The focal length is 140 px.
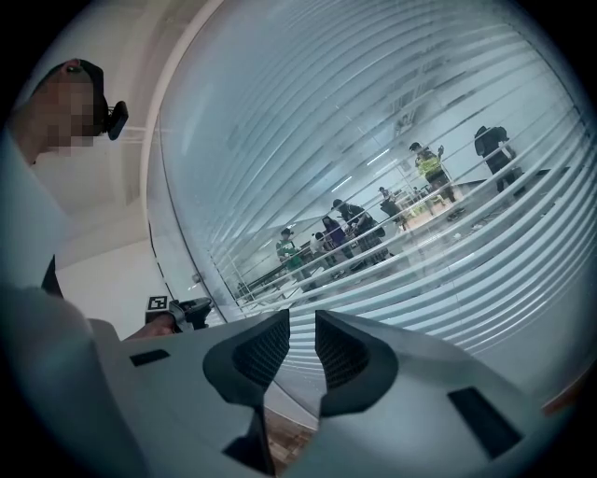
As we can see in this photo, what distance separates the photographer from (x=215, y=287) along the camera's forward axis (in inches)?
15.46

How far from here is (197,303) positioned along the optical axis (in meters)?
0.312

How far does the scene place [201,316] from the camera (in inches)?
12.25

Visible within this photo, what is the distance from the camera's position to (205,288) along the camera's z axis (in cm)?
40.4

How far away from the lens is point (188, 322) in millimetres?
263

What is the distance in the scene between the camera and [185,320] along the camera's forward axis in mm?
253
